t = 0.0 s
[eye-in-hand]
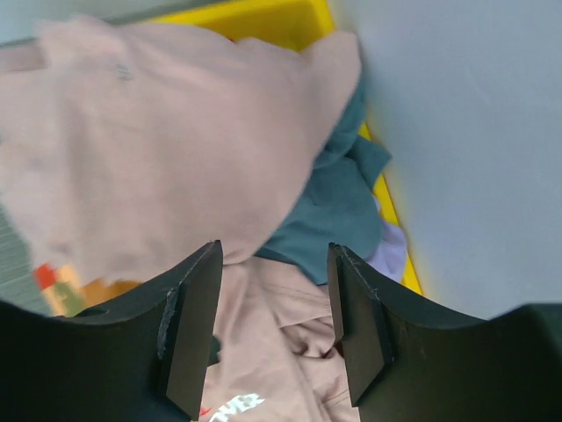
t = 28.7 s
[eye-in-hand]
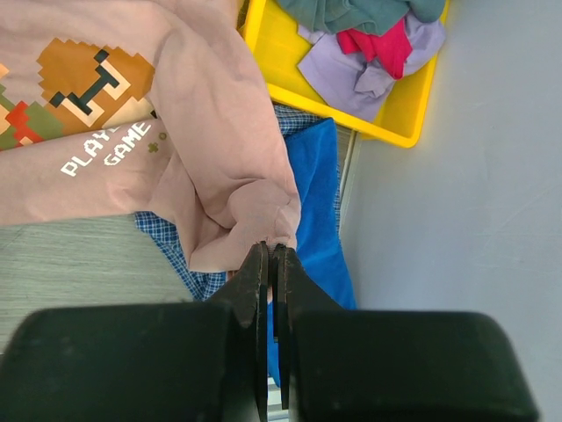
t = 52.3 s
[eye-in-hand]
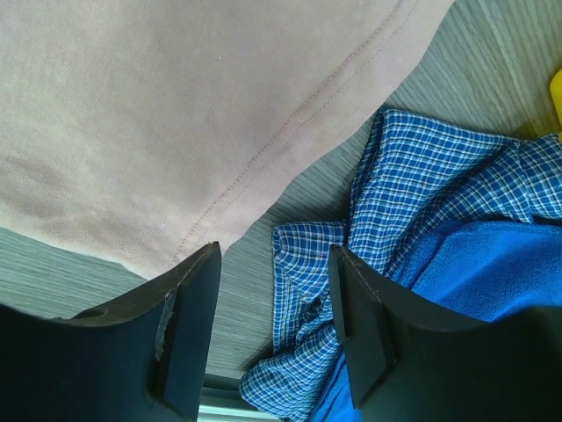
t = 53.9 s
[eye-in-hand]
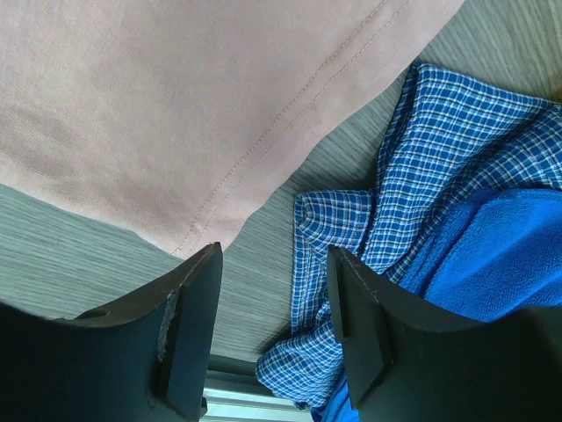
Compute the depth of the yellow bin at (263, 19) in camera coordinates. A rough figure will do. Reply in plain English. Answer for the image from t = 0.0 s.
The yellow bin at (263, 19) sits about 12 inches away.
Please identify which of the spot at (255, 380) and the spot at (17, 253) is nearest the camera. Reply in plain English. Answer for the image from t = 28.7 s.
the spot at (255, 380)
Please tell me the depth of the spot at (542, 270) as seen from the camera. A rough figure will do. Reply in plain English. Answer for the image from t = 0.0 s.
Roughly 7 inches from the viewpoint.
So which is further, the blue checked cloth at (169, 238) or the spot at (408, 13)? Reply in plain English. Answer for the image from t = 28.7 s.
The spot at (408, 13) lies farther out.
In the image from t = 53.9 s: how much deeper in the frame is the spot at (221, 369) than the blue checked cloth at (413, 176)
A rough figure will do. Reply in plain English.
Close to 4 inches.
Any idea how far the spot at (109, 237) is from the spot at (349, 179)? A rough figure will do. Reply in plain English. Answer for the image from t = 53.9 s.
I get 5 inches.
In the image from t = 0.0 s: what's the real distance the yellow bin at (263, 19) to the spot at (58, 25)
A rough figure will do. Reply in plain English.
About 6 inches apart.
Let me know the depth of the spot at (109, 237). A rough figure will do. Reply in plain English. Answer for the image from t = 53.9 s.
Depth: 7 inches.
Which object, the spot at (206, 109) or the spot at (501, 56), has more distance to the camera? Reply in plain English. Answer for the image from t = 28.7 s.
Looks like the spot at (501, 56).
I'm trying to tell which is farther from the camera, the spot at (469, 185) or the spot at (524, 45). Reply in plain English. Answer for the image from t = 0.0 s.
I think the spot at (469, 185).
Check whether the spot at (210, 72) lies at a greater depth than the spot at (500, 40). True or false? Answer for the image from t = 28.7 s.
false
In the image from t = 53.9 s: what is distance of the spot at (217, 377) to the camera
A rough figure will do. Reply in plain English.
Close to 11 inches.
